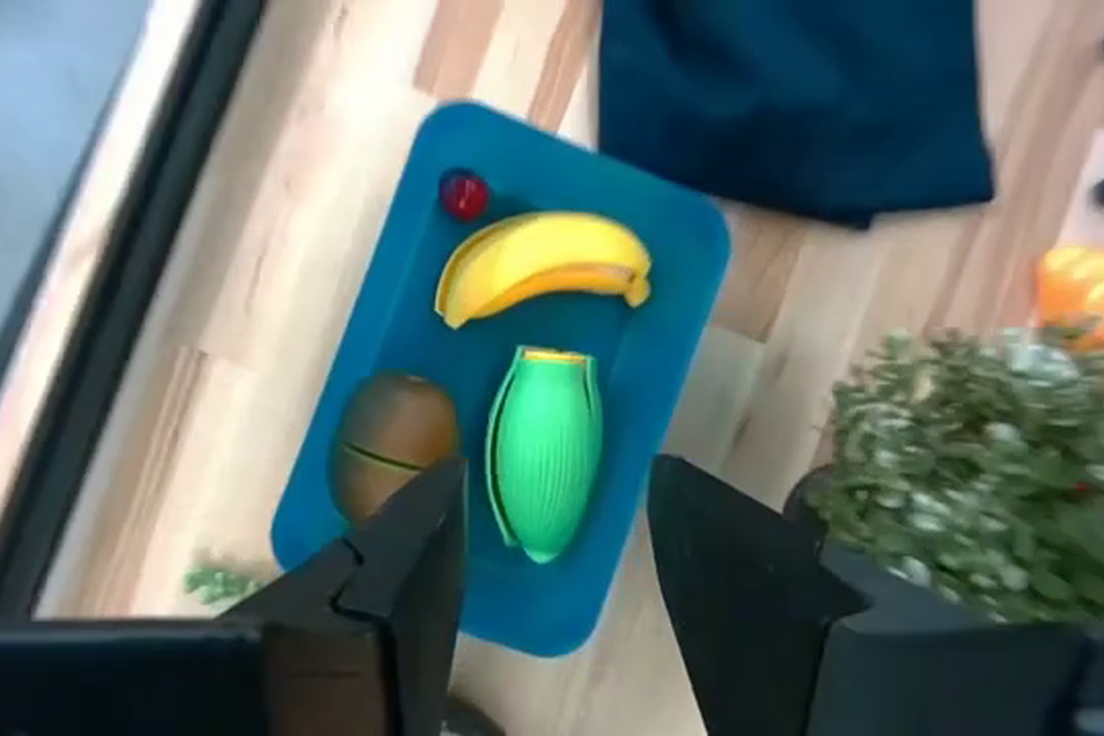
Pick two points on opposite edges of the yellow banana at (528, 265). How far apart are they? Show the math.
Actual size ≈ 9.1 cm
Edges: (441, 277), (646, 251)
Apparent size = √((646 − 441)² + (277 − 251)²) = 207 px
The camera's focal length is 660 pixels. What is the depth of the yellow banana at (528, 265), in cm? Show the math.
Depth = focal length × actual size ÷ apparent size = 660 × 9.1 ÷ 207 = 29.0 cm
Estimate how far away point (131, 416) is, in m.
0.298
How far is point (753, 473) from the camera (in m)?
0.334
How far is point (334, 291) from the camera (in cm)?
30.8
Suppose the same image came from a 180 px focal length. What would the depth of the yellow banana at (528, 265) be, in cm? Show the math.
Depth = focal length × actual size ÷ apparent size = 180 × 9.1 ÷ 207 = 7.9 cm
